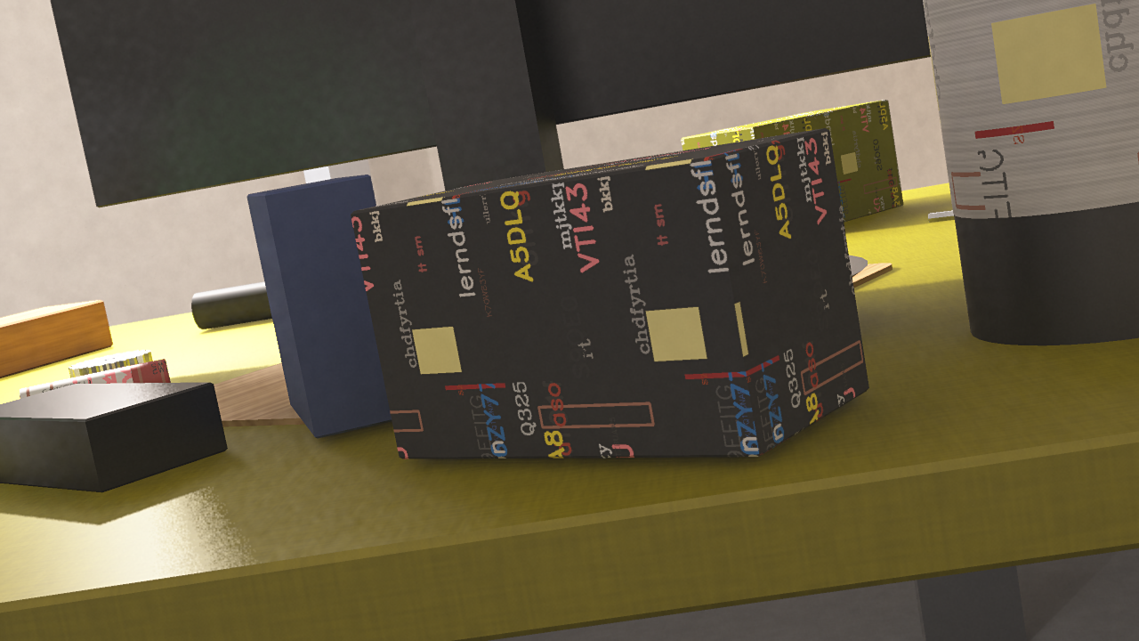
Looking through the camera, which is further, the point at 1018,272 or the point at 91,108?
the point at 91,108

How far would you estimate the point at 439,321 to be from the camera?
1.345 feet

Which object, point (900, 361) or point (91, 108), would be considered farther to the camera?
point (91, 108)

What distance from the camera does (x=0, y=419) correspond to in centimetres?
51.4

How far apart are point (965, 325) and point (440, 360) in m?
0.191

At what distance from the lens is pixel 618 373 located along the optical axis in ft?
1.238

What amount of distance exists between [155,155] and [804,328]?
52.5 centimetres

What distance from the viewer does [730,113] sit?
508.2 centimetres

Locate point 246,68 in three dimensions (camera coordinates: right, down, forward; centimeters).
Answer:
(-17.4, -13.5, 77.6)

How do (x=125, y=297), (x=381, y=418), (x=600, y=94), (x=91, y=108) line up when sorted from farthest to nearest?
(x=125, y=297)
(x=91, y=108)
(x=600, y=94)
(x=381, y=418)

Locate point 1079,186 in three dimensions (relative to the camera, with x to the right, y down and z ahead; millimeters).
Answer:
(150, -39, 423)

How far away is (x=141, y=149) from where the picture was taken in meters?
0.809

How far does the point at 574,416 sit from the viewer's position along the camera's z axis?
38.9 centimetres

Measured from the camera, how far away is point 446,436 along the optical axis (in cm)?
41.8

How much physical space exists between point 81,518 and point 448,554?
0.504ft

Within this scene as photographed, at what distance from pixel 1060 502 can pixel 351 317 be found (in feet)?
0.811

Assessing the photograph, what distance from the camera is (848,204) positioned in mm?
910
